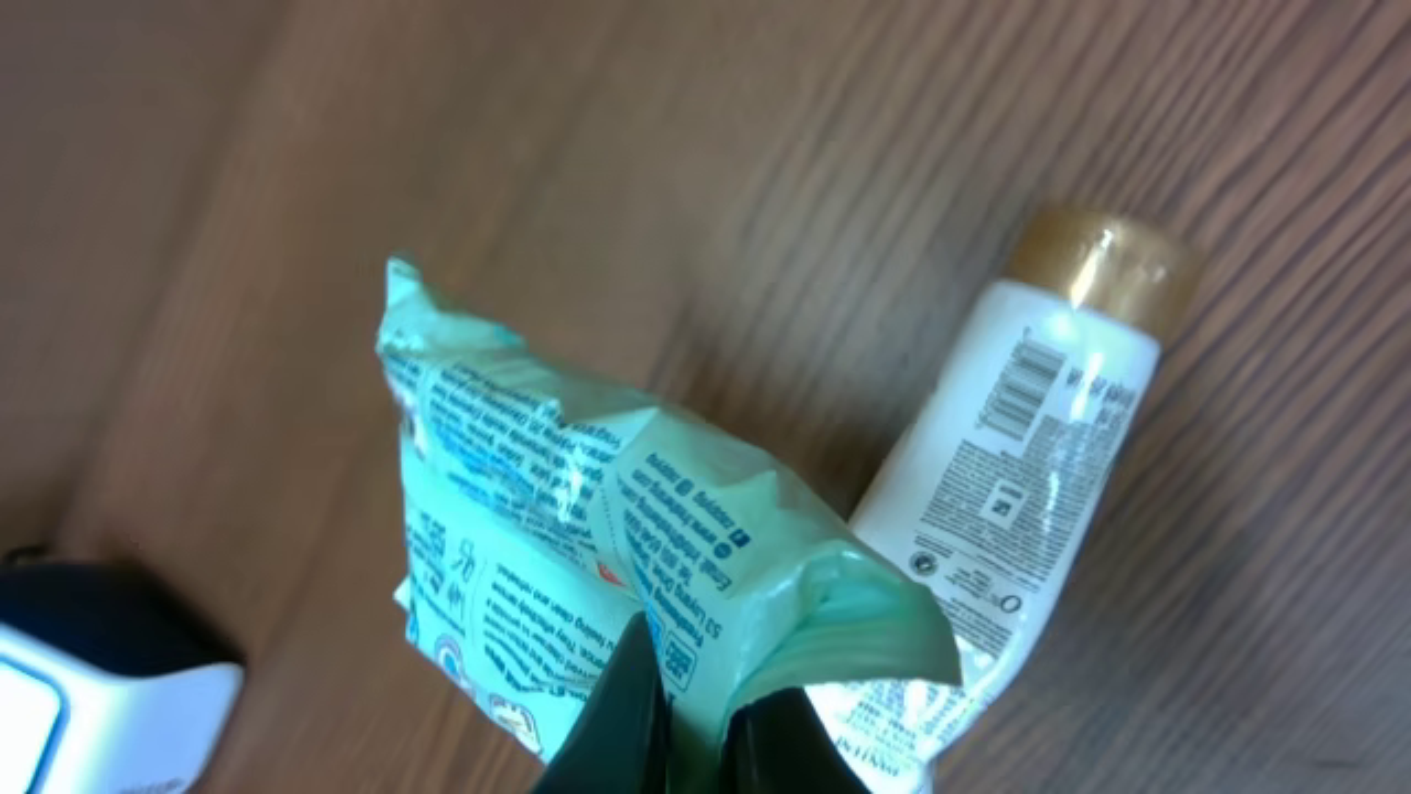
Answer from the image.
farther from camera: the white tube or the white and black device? white and black device
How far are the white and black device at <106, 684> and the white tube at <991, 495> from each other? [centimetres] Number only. 36.6
